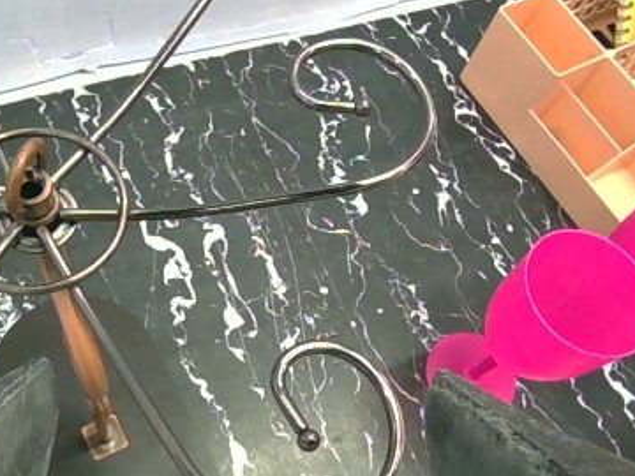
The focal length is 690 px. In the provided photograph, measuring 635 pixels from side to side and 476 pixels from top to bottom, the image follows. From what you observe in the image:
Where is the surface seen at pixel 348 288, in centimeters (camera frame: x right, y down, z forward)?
(2.4, 4.2, 57.6)

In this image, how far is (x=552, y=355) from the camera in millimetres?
416

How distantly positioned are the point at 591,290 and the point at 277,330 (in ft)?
0.740

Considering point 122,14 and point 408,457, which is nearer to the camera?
point 408,457

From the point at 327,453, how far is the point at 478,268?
0.216 metres

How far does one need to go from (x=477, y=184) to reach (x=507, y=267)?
0.085 meters

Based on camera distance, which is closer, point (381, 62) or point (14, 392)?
point (14, 392)

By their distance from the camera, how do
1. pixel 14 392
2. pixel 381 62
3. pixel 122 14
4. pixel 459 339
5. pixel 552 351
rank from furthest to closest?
pixel 381 62, pixel 122 14, pixel 459 339, pixel 552 351, pixel 14 392

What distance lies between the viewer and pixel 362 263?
591 millimetres

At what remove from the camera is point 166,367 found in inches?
19.66

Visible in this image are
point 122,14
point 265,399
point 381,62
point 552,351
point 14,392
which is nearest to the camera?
point 14,392

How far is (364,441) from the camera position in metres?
0.516

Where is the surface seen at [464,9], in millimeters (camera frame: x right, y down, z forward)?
(153, -239, 768)

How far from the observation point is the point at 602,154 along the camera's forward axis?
2.124 ft

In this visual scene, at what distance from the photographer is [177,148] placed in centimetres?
60.3

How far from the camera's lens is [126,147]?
0.592 metres

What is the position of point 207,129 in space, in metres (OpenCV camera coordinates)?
(-0.099, -0.096, 0.621)

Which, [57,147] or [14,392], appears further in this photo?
[57,147]

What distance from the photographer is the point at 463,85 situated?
714 millimetres

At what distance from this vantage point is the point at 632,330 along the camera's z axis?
0.434 m

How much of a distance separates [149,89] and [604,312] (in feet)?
1.370

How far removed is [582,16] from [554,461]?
759 millimetres

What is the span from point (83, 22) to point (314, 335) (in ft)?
1.100
